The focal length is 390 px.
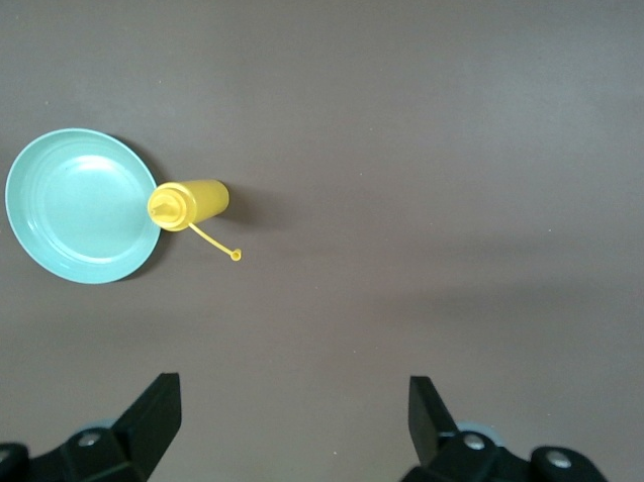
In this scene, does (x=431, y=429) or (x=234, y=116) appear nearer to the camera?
(x=431, y=429)

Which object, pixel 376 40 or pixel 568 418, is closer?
pixel 376 40

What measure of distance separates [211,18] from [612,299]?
2.127 ft

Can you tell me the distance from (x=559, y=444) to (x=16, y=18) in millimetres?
940

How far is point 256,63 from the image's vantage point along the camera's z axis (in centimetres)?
48.4

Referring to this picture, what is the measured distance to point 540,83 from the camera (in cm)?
48.5

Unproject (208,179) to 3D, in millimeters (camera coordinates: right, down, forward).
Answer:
(-147, -80, 510)

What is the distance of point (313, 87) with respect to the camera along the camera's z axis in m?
0.49

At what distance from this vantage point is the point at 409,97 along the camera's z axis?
0.49 metres

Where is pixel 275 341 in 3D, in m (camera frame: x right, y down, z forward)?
(-0.066, 0.142, 0.557)

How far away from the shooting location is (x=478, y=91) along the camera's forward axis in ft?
1.60

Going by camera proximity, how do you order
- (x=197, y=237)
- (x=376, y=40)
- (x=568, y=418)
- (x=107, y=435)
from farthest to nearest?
(x=568, y=418), (x=197, y=237), (x=376, y=40), (x=107, y=435)

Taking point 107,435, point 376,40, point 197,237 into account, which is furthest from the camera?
point 197,237

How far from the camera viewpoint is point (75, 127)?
50.3cm

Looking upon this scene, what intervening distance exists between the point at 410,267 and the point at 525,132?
22.6 cm

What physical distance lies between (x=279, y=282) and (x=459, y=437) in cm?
44.3

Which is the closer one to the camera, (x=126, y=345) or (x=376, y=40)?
(x=376, y=40)

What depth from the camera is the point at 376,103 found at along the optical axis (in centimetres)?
49.2

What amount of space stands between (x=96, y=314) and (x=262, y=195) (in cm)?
29.5

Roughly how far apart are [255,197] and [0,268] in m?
0.37

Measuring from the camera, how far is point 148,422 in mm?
122

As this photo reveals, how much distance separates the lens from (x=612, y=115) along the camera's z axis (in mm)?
491

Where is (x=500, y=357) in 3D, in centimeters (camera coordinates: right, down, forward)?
(25.7, 16.7, 55.7)
